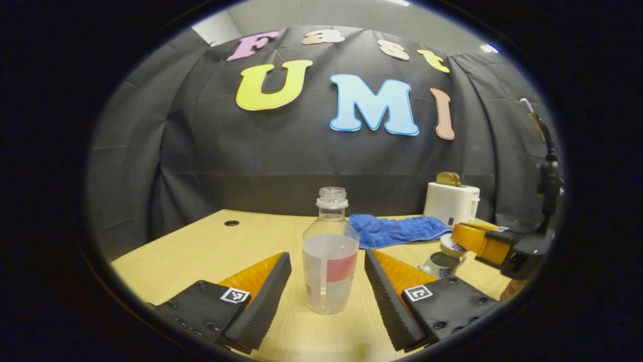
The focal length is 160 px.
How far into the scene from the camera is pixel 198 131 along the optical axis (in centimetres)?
52.0

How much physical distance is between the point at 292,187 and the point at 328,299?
450 mm

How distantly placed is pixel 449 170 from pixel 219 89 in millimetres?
1103

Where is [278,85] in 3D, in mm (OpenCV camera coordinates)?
(-168, -436, 505)

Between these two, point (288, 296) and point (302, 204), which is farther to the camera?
point (302, 204)

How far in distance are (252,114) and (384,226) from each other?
608 millimetres

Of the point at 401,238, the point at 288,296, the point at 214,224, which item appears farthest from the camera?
the point at 214,224

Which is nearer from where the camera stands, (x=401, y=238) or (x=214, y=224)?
(x=401, y=238)

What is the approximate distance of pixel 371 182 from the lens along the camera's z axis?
544 millimetres

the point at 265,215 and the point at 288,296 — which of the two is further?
the point at 265,215

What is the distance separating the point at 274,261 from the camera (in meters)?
0.119

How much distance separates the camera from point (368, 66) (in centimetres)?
48.8

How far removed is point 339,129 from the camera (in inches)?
20.36

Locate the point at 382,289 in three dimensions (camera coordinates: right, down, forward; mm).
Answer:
(40, 79, 78)

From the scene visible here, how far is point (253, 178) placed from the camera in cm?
54.8

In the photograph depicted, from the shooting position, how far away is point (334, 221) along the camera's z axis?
0.145m

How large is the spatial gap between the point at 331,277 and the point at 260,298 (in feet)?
0.272

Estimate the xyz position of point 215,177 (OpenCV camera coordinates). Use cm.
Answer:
(-42.8, -2.8, 54.8)

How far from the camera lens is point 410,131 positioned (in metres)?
0.510

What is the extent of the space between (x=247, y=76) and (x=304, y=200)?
65.6cm

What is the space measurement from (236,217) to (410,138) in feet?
2.403

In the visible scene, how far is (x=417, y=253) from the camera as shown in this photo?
28.4cm

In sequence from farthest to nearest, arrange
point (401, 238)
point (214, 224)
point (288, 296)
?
point (214, 224) → point (401, 238) → point (288, 296)
